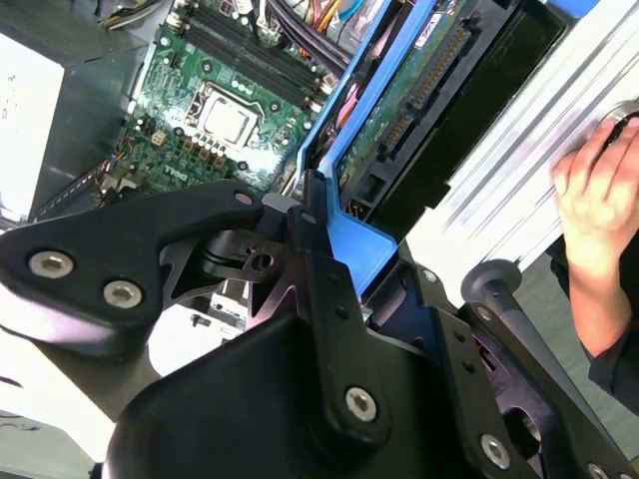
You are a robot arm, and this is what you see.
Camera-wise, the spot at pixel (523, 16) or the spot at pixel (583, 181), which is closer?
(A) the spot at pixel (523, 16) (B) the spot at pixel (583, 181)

A

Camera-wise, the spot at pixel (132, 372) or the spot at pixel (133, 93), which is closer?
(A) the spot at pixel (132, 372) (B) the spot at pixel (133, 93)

A

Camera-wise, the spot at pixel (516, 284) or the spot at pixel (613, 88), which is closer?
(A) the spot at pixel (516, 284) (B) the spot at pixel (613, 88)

B

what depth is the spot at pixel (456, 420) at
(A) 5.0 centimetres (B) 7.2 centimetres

B

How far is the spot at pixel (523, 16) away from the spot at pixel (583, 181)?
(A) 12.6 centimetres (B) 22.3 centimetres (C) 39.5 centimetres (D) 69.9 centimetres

C

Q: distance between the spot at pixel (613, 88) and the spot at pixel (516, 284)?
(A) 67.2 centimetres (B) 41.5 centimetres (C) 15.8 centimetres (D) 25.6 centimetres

D

